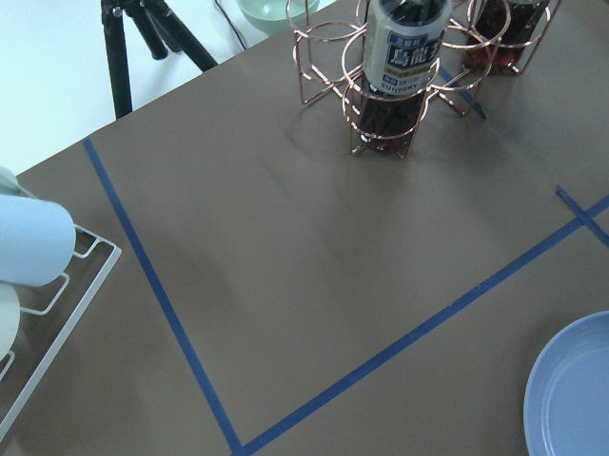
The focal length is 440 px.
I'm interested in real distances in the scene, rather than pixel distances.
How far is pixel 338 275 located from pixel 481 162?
0.644 feet

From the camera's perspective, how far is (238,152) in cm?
50.1

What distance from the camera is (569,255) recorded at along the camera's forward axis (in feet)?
1.406

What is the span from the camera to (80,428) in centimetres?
40.6

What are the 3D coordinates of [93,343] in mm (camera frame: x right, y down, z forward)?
(-208, 111, 435)

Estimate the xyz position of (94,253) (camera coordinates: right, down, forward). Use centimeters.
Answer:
(-22.3, 2.4, 46.9)

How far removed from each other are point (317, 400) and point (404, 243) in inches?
6.81

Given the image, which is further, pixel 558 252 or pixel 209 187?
pixel 209 187

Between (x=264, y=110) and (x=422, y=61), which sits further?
(x=264, y=110)

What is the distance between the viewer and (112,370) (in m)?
0.424

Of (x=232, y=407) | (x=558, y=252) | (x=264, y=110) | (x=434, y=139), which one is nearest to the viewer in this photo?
(x=232, y=407)

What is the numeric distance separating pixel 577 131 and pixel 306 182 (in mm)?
297

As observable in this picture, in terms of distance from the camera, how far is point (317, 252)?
0.451 m

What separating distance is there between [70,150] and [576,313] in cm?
56.6

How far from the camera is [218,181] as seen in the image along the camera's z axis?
48.9cm

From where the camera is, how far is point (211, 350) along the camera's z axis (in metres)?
0.424

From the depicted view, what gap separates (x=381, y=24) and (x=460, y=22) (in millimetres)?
267

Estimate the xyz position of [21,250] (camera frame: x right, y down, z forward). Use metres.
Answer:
(-0.221, 0.015, 0.345)

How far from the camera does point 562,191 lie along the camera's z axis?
0.453m

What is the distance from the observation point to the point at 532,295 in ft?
1.368

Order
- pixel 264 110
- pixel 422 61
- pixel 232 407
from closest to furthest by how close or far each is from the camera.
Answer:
pixel 422 61 < pixel 232 407 < pixel 264 110

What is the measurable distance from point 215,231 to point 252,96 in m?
0.175

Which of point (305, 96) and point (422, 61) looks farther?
point (305, 96)
